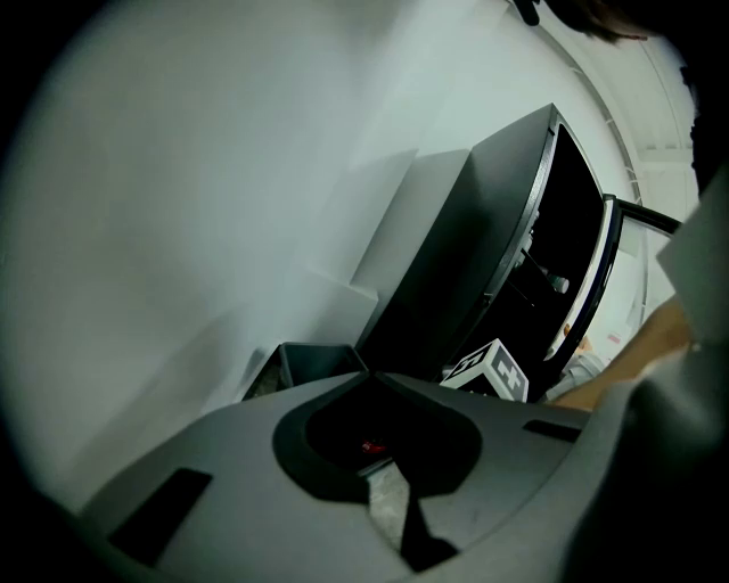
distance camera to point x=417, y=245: 58.1 cm.
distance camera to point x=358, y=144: 39.7 cm.
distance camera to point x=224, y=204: 11.8 cm.
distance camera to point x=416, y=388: 7.7 cm.
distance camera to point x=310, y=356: 36.4 cm.
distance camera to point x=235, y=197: 12.7 cm.
